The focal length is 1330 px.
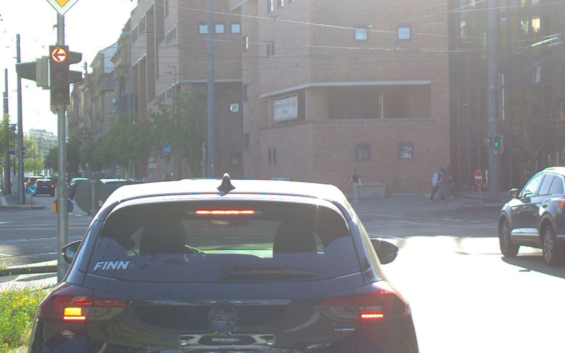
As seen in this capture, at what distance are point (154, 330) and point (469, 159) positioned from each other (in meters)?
70.2

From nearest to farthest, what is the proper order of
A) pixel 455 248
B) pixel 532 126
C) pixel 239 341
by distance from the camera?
1. pixel 239 341
2. pixel 455 248
3. pixel 532 126

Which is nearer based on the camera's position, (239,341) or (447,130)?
(239,341)

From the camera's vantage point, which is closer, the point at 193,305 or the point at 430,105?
the point at 193,305

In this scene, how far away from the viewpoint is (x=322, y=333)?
17.5ft

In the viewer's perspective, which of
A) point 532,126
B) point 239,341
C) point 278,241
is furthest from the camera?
point 532,126

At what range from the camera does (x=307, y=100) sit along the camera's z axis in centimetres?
7834

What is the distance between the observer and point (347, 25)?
74.6 m

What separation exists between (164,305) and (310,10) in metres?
72.6

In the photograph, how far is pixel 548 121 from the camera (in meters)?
72.5

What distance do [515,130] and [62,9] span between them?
59.2 metres

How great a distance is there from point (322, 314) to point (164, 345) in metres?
0.65

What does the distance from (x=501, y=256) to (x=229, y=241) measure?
723 inches

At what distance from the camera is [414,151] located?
2985 inches

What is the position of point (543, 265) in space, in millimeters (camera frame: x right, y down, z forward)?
(4185, 1418, 21332)

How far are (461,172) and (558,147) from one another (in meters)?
7.03

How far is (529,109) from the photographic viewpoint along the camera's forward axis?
240 feet

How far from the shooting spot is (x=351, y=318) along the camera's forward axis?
5.45m

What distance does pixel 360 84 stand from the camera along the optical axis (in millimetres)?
75376

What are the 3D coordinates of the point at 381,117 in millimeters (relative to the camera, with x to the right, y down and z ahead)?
(5524, -3294, 74519)

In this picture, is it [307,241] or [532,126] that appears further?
[532,126]

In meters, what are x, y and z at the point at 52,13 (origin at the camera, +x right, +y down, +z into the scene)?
(-3.10, -2.18, 17.99)

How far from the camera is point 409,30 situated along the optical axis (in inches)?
2934
